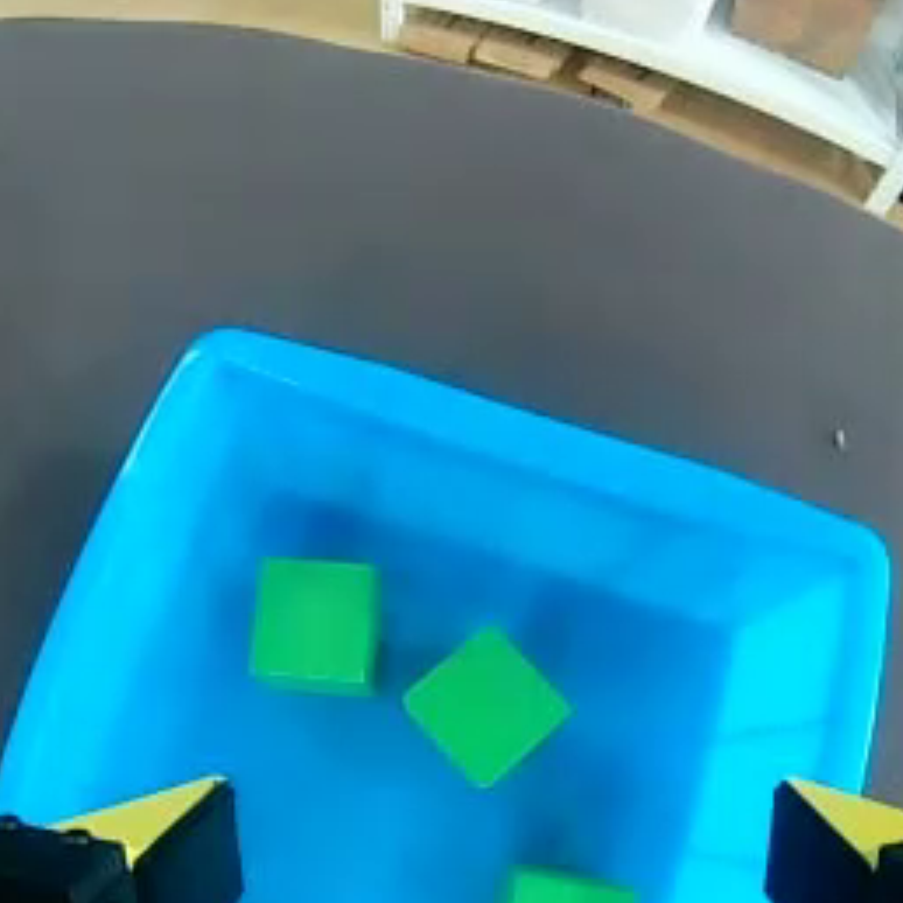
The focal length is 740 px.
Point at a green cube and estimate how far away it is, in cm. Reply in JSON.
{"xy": [488, 705], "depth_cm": 16.8}
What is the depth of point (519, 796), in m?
0.192
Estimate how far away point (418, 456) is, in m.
0.166
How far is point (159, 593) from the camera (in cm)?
16.6
